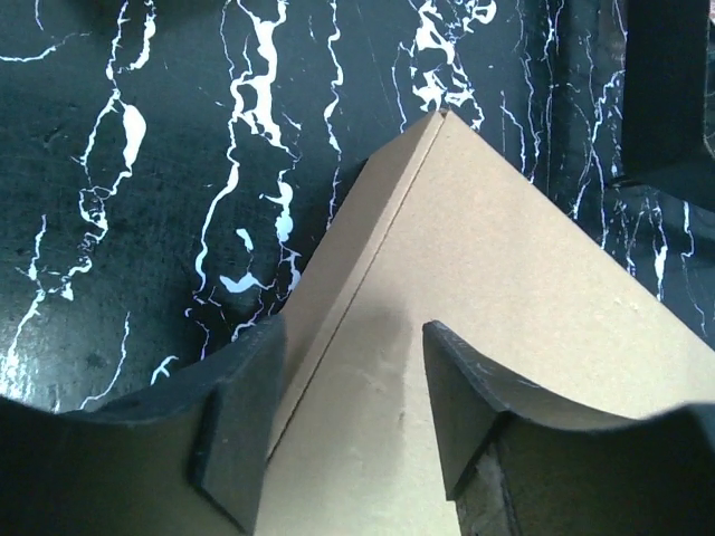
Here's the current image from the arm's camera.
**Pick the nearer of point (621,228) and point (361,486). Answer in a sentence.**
Looking at point (621,228) and point (361,486), what sits nearer the lens is point (361,486).

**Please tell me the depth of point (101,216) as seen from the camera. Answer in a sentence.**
The depth of point (101,216) is 17.6 centimetres.

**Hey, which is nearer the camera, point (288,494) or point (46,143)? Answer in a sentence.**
Comparing point (288,494) with point (46,143), the nearer to the camera is point (288,494).

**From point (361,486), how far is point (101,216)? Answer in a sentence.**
The straight-line distance between point (361,486) and point (101,216) is 14.5 centimetres.

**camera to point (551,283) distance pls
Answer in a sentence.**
Looking through the camera, point (551,283) is about 19.4 centimetres away.

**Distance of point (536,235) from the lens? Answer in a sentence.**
The z-distance from the camera to point (536,235) is 19.3 centimetres.

